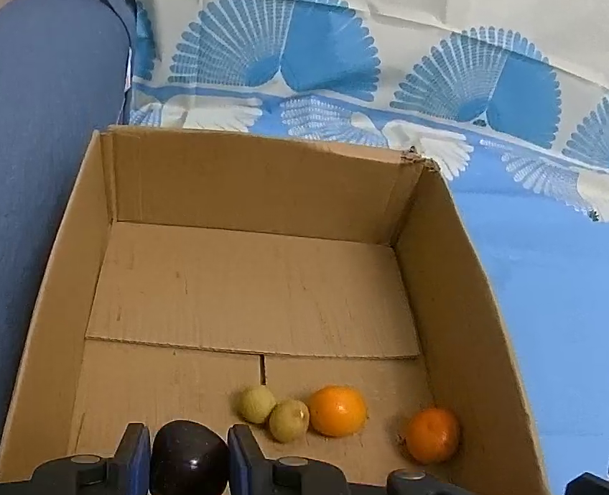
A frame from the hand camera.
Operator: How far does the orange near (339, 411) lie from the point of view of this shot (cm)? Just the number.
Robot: 34.7
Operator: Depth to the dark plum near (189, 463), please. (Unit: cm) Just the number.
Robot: 12.5
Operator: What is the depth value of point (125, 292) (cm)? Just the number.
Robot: 41.1
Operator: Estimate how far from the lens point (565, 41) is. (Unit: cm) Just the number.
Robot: 67.9
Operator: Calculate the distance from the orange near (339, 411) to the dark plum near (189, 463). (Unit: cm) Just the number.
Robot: 23.4
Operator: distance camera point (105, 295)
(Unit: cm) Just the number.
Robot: 40.4
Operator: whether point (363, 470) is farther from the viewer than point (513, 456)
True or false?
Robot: true
